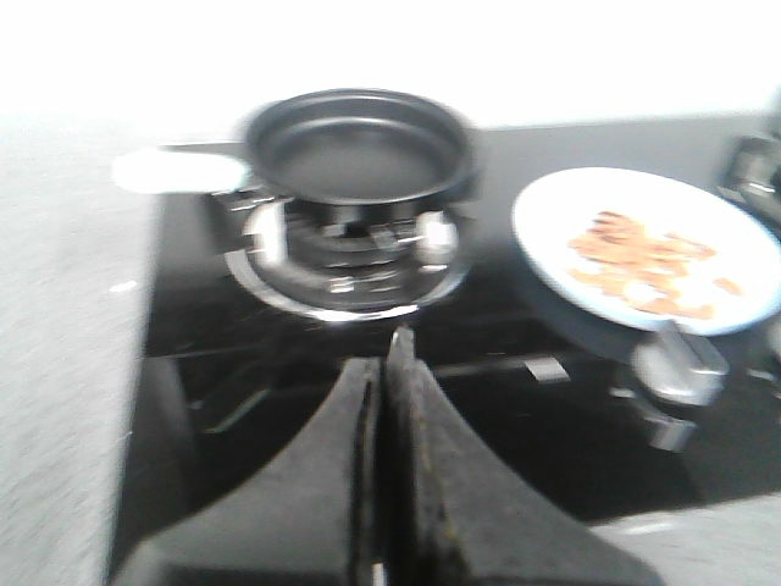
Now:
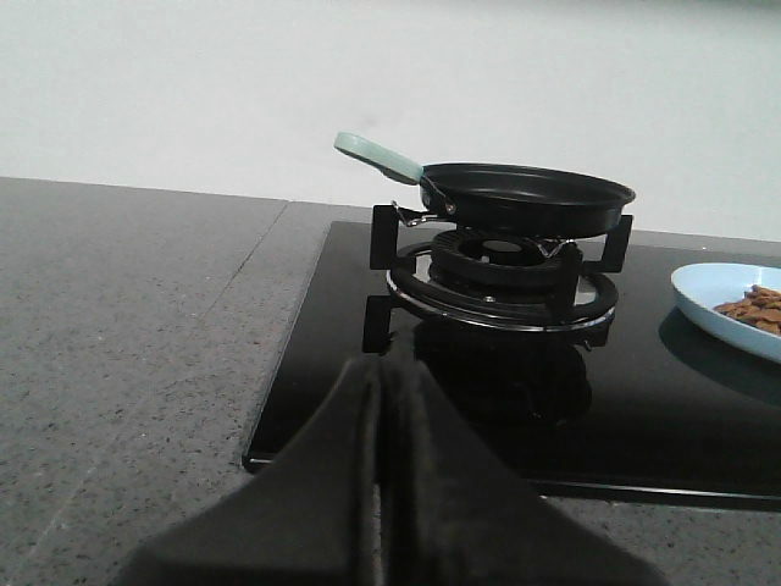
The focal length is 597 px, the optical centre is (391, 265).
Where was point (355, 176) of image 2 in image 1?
[191, 67]
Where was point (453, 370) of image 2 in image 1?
[305, 399]
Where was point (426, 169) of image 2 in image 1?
[260, 115]
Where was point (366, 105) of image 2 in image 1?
out of view
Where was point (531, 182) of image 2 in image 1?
[383, 106]
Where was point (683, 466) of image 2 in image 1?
hidden
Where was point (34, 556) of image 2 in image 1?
out of view
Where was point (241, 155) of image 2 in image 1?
[42, 58]
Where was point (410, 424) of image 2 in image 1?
on the gripper
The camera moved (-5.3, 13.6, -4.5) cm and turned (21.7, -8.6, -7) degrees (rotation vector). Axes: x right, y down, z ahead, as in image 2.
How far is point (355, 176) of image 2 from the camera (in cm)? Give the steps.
Match in image 1: (191, 67)
Lens distortion: small
With the camera's turn undone = (191, 67) rotated by (-21.7, 8.6, 7) degrees = (305, 287)
Parallax in y = 287 - 176 = 111 px
Pixels from centre = 287 - 265 = 22 px
Depth = (focal length * move down - pixels from centre * move ahead) / parallax = (597 * 13.6 - 22 * (-4.5)) / 111 = (8119.2 - (-99)) / 111 = 8218.2 / 111 = 74.0 cm
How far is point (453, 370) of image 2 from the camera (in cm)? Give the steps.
Match in image 1: (305, 399)
Lens distortion: small
With the camera's turn undone = (305, 399) rotated by (-21.7, 8.6, 7) degrees = (355, 660)
Parallax in y = 660 - 370 = 290 px
Pixels from centre = 660 - 265 = 395 px
Depth = (focal length * move down - pixels from centre * move ahead) / parallax = (597 * 13.6 - 395 * (-4.5)) / 290 = (8119.2 - (-1777.5)) / 290 = 9896.7 / 290 = 34.1 cm
